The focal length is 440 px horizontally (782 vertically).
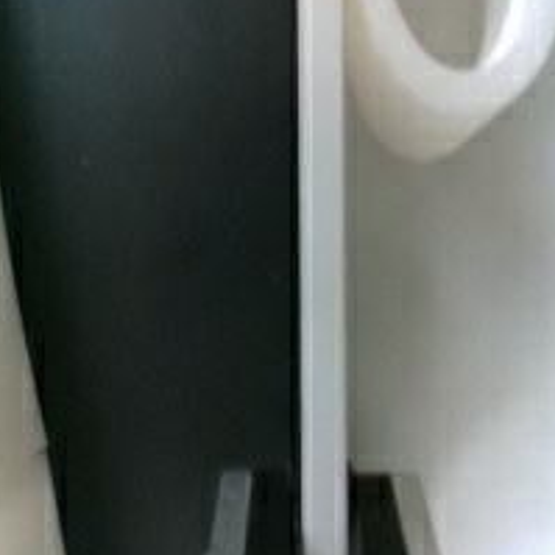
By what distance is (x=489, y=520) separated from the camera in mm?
83

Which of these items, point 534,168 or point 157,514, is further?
point 157,514

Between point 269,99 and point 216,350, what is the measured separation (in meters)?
0.039

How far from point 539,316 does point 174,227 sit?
8.4 cm

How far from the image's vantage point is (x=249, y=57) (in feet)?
0.372

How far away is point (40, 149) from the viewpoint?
120mm

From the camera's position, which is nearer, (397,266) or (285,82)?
(397,266)

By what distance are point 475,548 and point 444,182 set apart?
1.56 inches

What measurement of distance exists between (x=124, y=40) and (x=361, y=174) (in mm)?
70

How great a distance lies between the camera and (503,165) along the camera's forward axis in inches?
3.22

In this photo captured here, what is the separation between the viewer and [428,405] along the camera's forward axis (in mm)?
84

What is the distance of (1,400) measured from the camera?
109 mm

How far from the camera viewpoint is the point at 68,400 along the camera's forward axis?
11.8 cm

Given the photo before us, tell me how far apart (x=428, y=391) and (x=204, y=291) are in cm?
5.8

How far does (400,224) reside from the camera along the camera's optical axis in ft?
0.275

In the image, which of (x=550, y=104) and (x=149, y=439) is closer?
(x=550, y=104)

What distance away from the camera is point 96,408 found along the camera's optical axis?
0.118m

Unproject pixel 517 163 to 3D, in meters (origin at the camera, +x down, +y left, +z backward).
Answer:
(-0.012, -0.045, -0.081)

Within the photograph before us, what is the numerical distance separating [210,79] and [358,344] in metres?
0.057

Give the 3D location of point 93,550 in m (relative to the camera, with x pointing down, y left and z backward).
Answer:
(0.040, 0.048, -0.117)

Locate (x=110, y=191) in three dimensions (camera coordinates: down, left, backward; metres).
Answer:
(-0.013, 0.044, -0.118)
